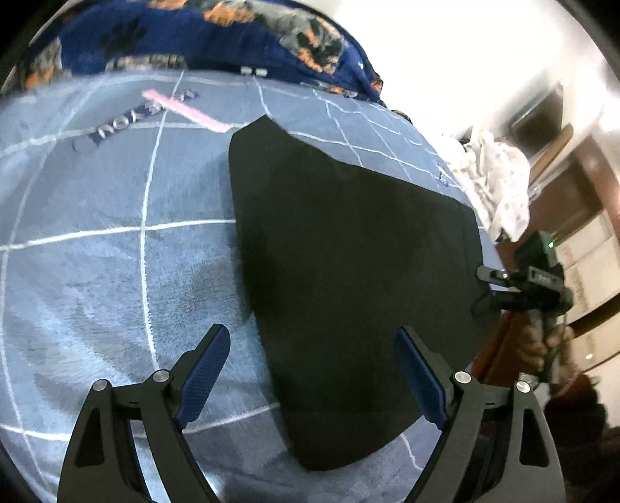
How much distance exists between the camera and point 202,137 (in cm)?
18.5

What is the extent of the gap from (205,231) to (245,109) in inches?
7.25

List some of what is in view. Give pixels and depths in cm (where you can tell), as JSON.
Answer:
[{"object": "dark blue dog-print blanket", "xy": [217, 35]}, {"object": "white patterned cloth", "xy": [500, 181], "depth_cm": 75.6}, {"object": "blue-grey checked bed cover", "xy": [97, 271]}]

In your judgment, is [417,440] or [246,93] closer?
[417,440]

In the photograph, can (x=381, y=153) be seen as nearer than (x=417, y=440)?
No

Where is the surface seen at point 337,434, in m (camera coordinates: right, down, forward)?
(0.016, 0.106, 0.118)

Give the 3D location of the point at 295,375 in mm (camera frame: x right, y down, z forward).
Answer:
(-9, 67, 129)

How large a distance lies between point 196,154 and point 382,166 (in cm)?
26.0

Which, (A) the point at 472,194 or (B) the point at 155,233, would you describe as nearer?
(B) the point at 155,233

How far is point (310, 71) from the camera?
12.87 inches

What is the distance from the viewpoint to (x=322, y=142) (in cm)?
27.5

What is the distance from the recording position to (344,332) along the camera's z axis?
150 millimetres

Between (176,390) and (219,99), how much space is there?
0.297 m

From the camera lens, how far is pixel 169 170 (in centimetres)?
15.4

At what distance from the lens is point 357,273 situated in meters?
0.174

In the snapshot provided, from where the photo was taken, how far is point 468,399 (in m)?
0.054

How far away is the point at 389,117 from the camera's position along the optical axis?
52.2 centimetres
